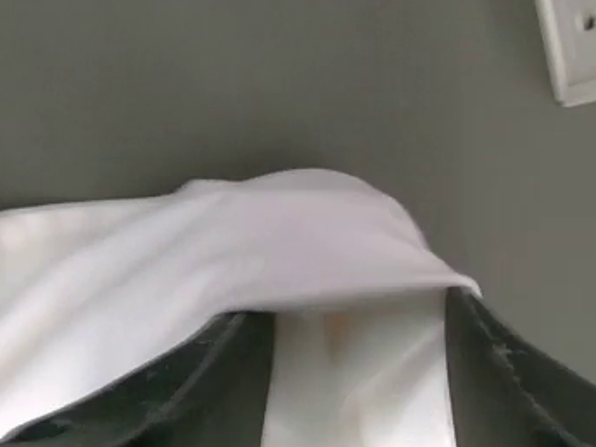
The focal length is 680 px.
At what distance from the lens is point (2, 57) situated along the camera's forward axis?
220 millimetres

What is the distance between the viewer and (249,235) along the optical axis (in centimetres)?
16.4

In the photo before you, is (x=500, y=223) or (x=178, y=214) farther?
(x=500, y=223)

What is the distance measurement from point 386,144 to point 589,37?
0.250 feet

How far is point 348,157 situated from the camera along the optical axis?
0.763 feet

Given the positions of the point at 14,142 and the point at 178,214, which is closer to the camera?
the point at 178,214

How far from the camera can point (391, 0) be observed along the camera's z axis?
0.757 ft

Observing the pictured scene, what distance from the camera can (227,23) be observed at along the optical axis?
22.6 centimetres

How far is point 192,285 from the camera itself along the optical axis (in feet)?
0.535

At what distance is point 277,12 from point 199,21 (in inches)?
1.01

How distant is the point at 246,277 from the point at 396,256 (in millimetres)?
34

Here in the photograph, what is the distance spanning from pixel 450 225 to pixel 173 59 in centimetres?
10.9

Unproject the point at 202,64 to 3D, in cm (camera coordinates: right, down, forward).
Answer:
(-3.1, -5.2, 22.6)

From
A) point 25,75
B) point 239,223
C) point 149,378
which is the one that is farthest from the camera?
point 25,75

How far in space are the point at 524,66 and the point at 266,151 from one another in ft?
0.320

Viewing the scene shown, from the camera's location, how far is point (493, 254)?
240 mm

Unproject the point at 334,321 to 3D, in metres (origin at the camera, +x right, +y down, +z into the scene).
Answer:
(0.008, 0.022, 0.155)

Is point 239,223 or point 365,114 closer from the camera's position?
point 239,223

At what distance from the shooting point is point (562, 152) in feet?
0.786

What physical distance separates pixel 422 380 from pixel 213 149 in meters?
0.109

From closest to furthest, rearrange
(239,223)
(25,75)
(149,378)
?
1. (149,378)
2. (239,223)
3. (25,75)

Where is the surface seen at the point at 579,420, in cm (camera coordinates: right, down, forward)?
(3.3, 2.3, 7.6)

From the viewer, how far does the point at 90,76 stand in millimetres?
223
